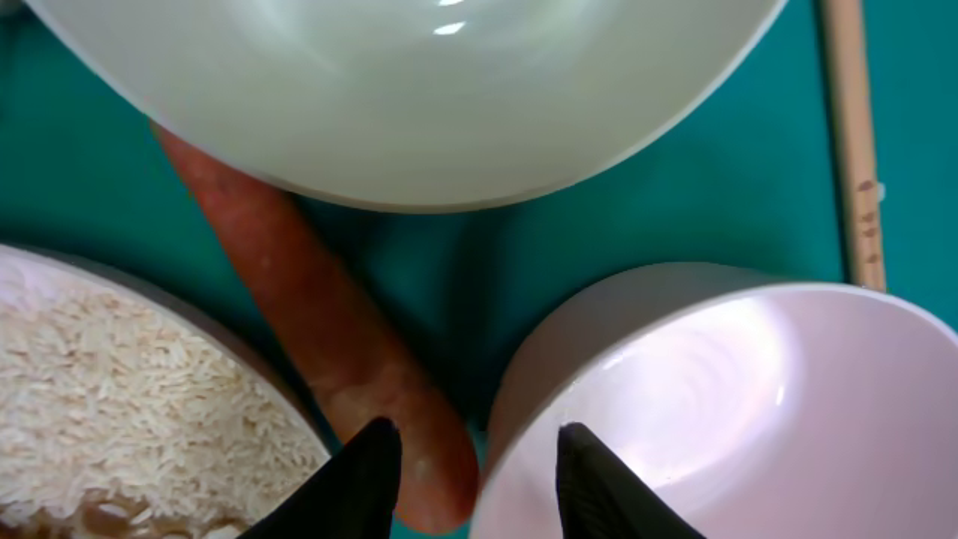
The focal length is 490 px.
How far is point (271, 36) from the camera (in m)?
0.100
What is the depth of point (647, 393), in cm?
14.1
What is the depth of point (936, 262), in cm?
14.4
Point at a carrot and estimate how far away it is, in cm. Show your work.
Pixel: (351, 357)
Endpoints: (283, 346), (360, 288)
Span in pixels = √((360 - 283)² + (346 - 288)²) = 96 px
Physical span ≈ 2.2 cm
Depth = focal length × physical span / span in pixels = 490 × 2.2 / 96 = 11.2 cm
